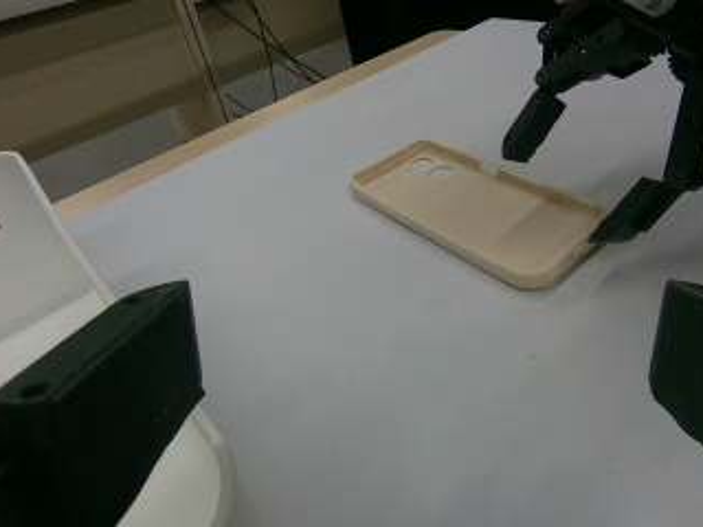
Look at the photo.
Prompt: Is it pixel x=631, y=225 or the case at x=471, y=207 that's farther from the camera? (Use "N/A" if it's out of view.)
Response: the case at x=471, y=207

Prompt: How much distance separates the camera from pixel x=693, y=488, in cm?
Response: 16.3 centimetres

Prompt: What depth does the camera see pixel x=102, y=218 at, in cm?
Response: 39.5 centimetres

